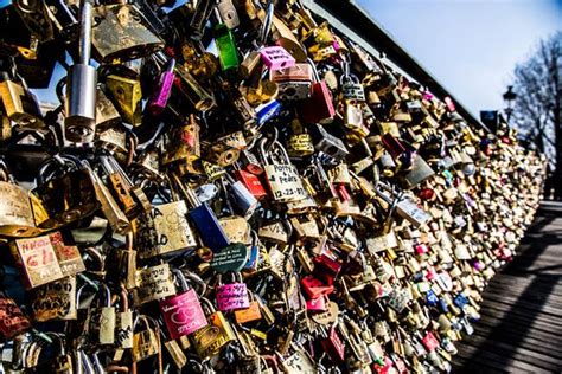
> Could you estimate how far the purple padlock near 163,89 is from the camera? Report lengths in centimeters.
50 cm.
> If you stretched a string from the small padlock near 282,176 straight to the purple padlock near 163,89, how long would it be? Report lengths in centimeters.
17 cm.
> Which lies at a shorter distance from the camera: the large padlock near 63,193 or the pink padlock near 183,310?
The large padlock.
